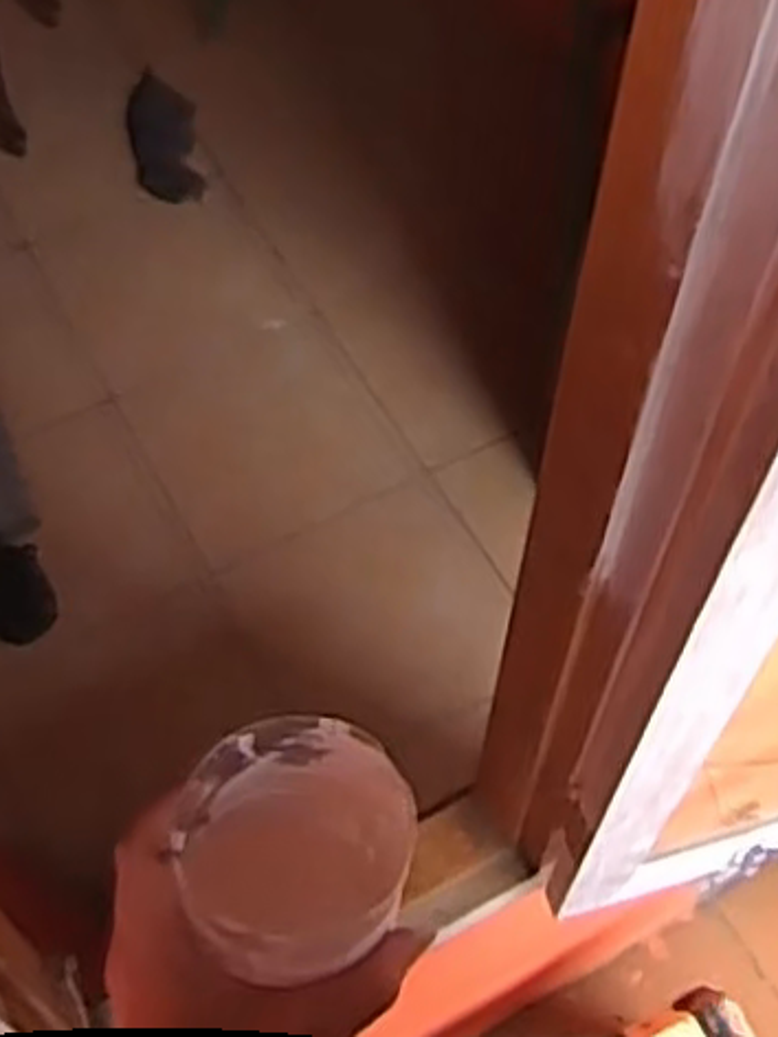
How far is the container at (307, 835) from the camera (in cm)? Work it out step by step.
Edges: (291, 715), (291, 987)
Actual size ~ 10.5 cm
Size in pixels = 987 - 715 = 272 px
Focal length ~ 1320 px
Depth = focal length * actual size / size in pixels = 1320 * 10.5 / 272 = 51.0 cm
